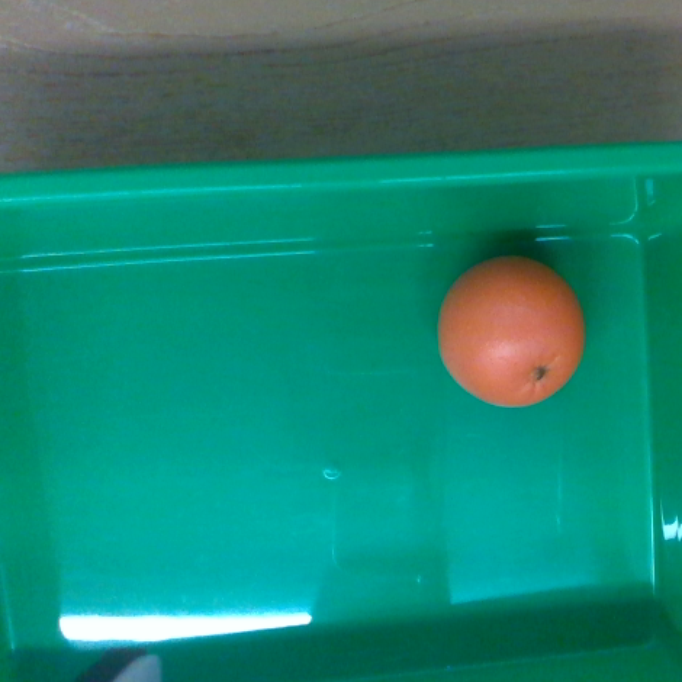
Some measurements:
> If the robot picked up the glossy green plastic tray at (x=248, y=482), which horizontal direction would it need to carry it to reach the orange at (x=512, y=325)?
right
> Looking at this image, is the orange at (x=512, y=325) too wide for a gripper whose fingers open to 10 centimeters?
Nope
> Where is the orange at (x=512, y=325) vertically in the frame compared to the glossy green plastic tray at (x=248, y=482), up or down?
up
